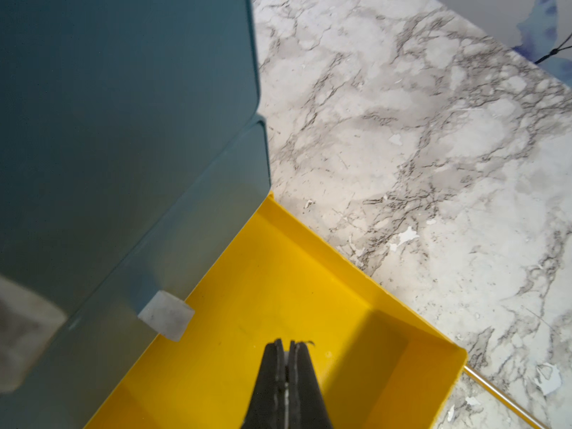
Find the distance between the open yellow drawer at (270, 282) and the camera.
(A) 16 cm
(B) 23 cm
(B)

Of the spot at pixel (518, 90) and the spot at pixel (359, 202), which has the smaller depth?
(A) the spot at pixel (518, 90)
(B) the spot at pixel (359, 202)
(B)

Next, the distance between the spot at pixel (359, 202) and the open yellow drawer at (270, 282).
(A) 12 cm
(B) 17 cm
(A)

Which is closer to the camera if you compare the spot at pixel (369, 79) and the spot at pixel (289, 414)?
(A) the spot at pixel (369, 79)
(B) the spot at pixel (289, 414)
(B)

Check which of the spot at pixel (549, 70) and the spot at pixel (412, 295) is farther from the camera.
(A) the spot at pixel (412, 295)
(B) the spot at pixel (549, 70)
(B)

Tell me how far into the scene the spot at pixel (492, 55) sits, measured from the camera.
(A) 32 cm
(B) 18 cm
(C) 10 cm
(A)

